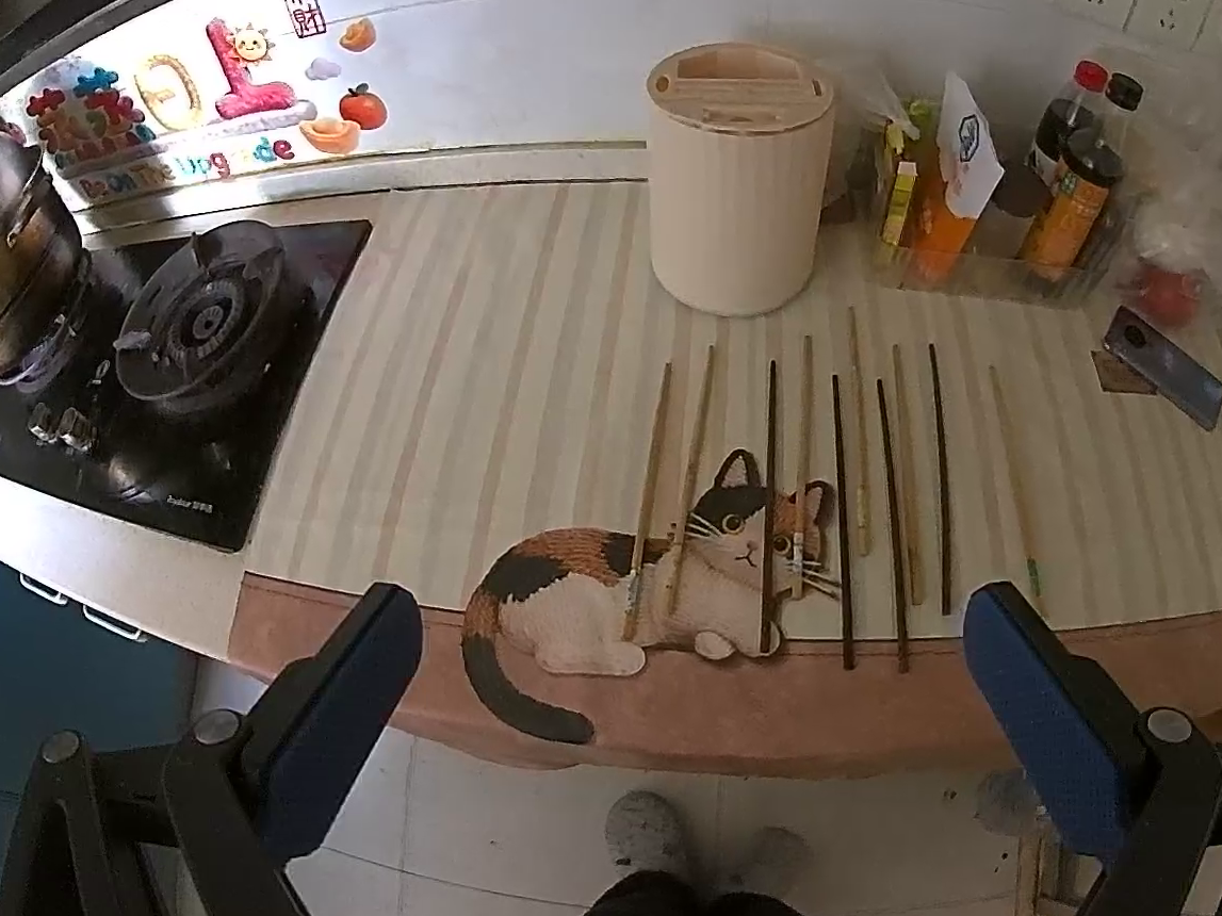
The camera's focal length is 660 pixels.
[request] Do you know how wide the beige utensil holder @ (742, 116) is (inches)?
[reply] Something like 4.5 in.
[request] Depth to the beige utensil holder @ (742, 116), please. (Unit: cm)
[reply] 35.2 cm or so.
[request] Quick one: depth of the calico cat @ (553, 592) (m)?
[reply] Estimated at 0.370 m.
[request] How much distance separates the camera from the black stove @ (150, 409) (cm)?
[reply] Its depth is about 43.1 cm.
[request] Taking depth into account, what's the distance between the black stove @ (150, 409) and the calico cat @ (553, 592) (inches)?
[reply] 15.9 in
